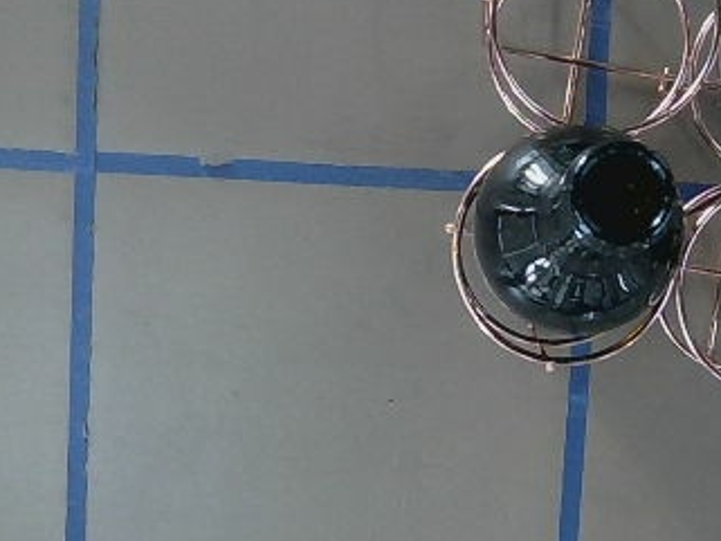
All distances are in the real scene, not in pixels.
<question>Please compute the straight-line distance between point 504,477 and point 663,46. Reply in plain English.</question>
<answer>Around 22.4cm.</answer>
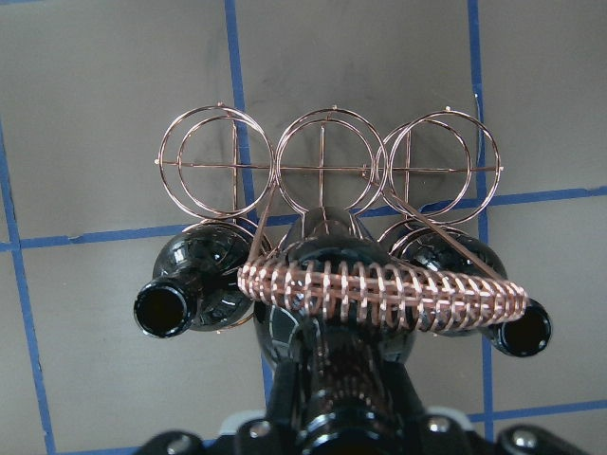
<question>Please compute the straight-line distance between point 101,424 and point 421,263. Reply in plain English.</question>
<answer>Around 39.5cm.</answer>
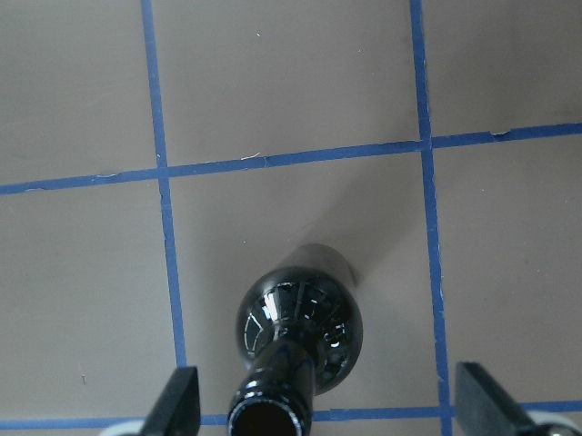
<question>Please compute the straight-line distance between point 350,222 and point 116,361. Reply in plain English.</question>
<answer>Around 26.4cm.</answer>
